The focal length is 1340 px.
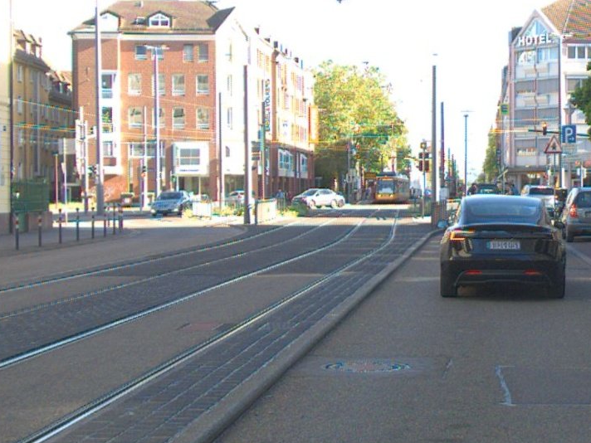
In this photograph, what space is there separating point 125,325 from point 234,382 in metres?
4.89

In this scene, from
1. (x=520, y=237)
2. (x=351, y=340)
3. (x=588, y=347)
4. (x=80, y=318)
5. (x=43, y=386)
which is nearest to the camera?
(x=43, y=386)

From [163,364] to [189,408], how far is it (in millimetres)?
2247

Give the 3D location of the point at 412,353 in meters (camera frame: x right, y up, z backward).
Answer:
(1.09, -1.18, -12.53)

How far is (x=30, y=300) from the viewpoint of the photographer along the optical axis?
61.2 ft

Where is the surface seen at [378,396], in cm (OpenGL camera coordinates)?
(61, -124, -994)

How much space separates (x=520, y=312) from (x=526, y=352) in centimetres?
415

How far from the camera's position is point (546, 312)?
16639mm

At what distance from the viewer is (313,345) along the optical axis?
12.9 metres

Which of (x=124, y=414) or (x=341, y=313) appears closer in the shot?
(x=124, y=414)

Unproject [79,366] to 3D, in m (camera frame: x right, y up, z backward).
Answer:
(-1.74, -1.13, -11.42)

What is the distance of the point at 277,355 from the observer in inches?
465

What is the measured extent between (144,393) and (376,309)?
7.60 metres

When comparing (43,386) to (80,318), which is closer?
(43,386)

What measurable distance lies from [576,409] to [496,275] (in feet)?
30.1

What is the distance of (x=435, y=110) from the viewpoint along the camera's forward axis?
5749 cm

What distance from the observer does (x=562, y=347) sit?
42.8 feet

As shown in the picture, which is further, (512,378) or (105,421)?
(512,378)

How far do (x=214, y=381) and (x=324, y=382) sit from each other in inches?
38.4

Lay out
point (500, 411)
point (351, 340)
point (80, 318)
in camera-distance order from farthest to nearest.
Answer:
point (80, 318)
point (351, 340)
point (500, 411)

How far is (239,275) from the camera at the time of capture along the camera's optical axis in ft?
77.4

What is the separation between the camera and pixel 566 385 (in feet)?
34.1

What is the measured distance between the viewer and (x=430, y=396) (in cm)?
993
